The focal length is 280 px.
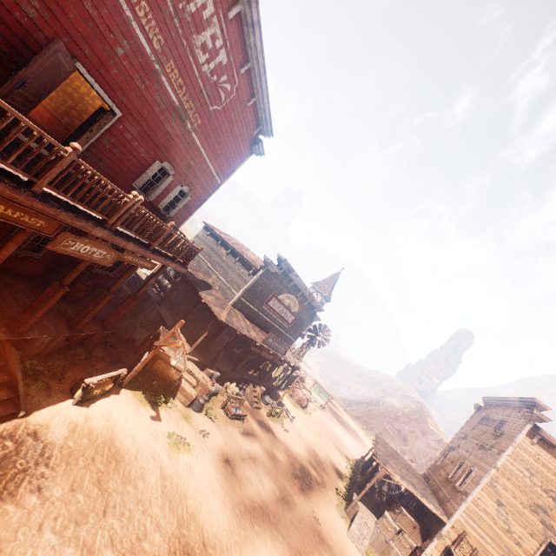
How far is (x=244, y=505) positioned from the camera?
10.6m

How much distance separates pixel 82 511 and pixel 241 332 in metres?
10.4

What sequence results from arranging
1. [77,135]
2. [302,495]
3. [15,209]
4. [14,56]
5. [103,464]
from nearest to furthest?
[15,209] < [14,56] < [103,464] < [77,135] < [302,495]

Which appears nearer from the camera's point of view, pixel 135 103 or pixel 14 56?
pixel 14 56

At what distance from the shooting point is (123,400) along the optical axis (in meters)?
10.2

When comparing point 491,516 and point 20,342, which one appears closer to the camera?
point 20,342

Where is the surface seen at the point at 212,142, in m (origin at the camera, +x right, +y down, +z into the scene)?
(-2.94, -6.06, 12.46)

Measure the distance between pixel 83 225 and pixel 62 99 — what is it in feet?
23.5

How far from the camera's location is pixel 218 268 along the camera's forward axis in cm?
1981

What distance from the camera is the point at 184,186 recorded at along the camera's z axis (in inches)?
513

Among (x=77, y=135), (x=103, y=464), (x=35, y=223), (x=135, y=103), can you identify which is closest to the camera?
(x=35, y=223)

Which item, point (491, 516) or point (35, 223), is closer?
point (35, 223)

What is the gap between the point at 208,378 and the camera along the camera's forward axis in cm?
1523

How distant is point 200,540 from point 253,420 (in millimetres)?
9759

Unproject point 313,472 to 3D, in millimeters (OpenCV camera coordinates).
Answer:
(2312, 12757, 18266)

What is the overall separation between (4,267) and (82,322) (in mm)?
2938

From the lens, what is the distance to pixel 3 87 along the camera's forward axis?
17.1ft

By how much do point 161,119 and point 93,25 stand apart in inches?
124

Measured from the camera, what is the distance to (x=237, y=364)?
18906 millimetres

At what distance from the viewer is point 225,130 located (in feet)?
41.2

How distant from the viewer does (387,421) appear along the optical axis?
57.9m

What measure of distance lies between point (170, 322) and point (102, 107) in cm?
1154

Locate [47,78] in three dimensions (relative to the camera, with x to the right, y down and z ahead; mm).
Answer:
(-4975, -4300, 5996)
